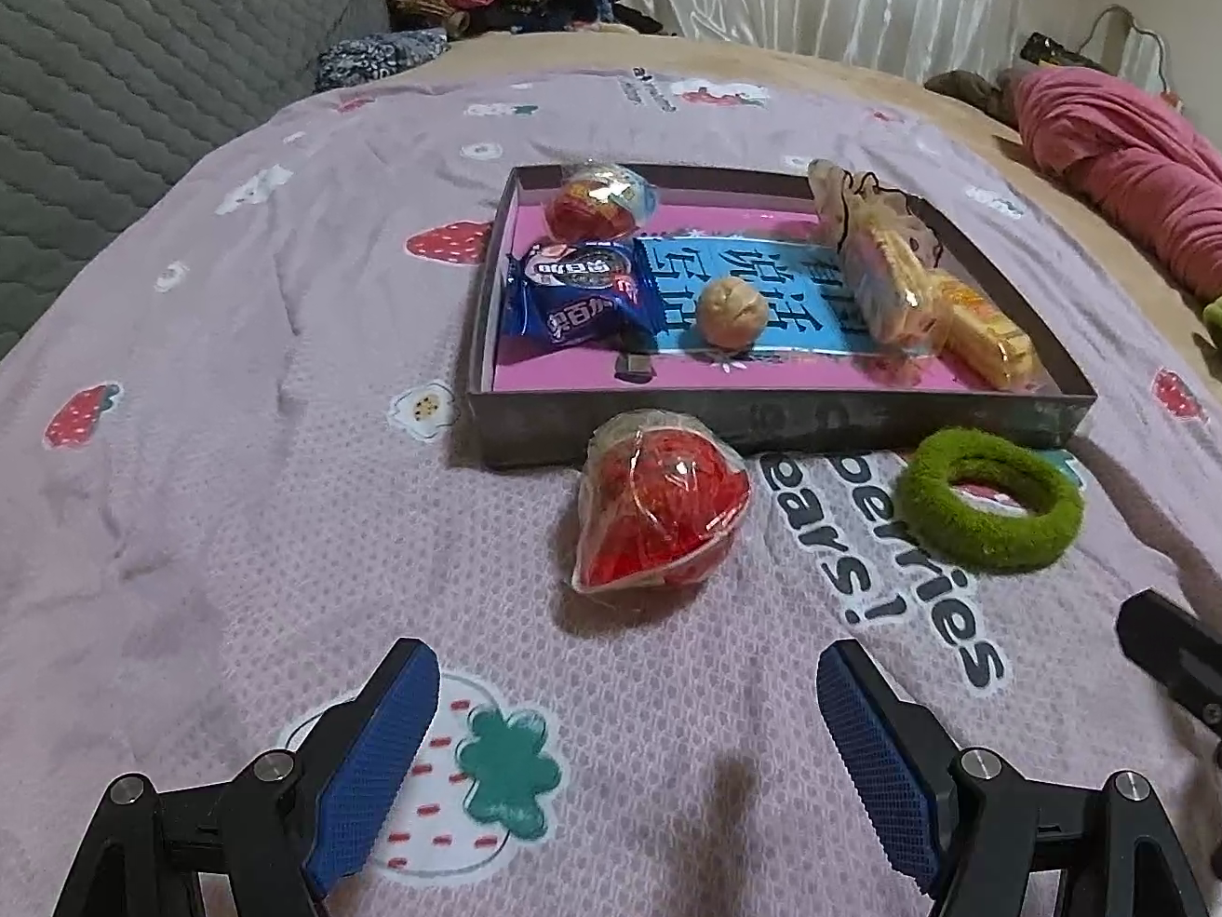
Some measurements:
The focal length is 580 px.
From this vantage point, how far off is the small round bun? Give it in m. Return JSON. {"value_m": 0.242}
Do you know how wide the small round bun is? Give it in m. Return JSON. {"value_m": 0.033}
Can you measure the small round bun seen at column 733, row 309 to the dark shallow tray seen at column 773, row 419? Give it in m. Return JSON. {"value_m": 0.060}
